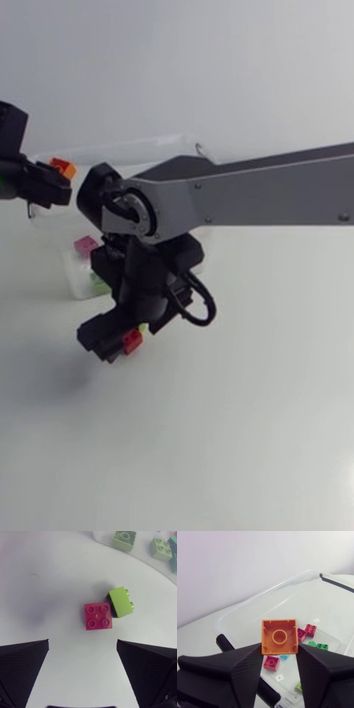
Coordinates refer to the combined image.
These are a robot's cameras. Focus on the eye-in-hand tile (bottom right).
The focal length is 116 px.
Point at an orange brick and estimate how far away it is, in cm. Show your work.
Location: (279, 637)
Endpoints: (261, 637), (297, 636)
Span in the image = sqrt((297 - 261)^2 + (637 - 636)^2) = 36 px
True span: about 3.1 cm
Distance = focal length * true span / span in the image = 116 * 3.1 / 36 = 10.0 cm
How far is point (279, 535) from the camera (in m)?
0.42
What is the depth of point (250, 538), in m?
0.37
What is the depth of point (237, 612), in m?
0.18
